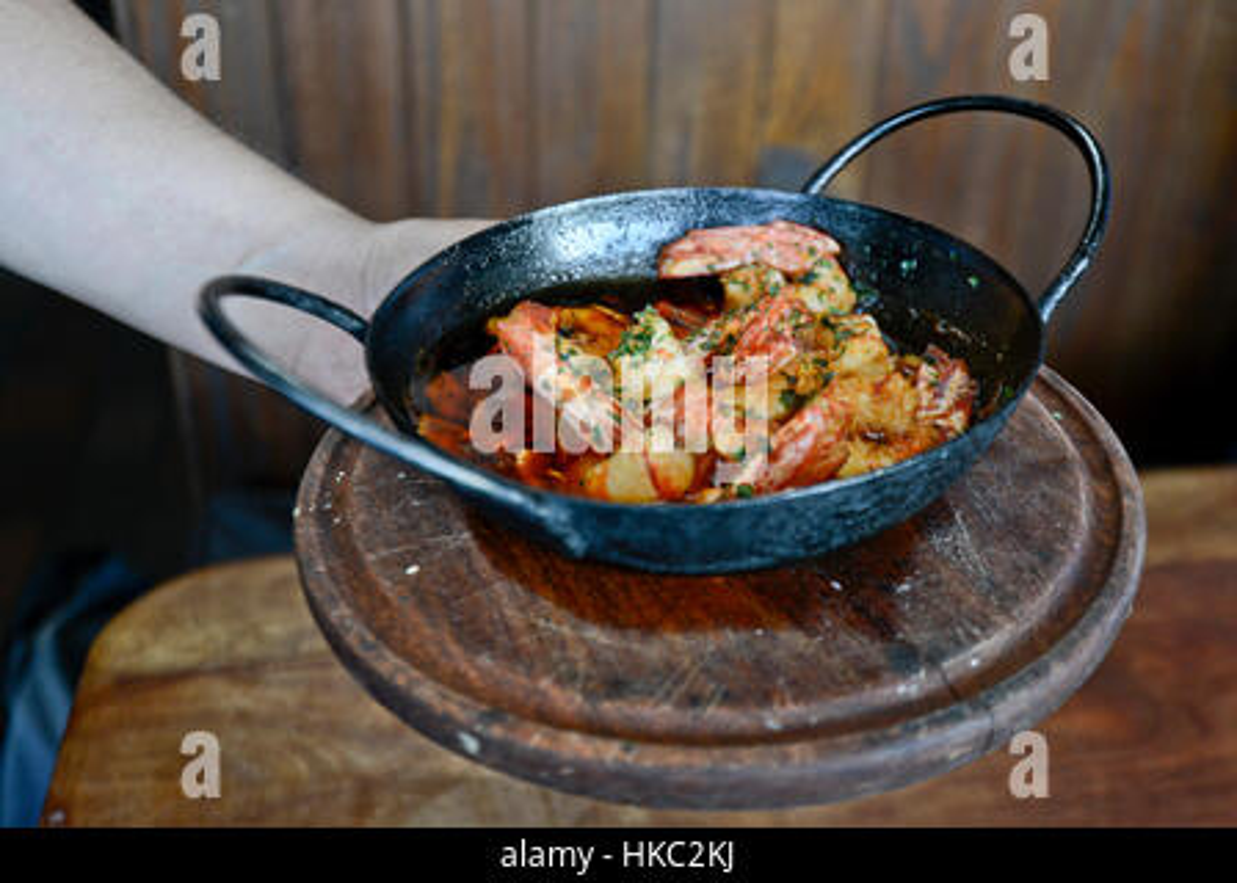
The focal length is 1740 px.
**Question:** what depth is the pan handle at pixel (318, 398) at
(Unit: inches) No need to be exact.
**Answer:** ~17 in

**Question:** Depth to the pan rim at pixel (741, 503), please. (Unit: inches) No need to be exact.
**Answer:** ~17 in

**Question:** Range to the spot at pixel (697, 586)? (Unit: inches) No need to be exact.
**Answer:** ~19 in

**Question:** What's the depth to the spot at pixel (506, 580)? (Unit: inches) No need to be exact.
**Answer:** ~19 in

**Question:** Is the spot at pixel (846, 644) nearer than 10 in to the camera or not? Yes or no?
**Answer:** no

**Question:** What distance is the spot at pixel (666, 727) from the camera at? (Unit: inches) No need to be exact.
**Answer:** ~18 in

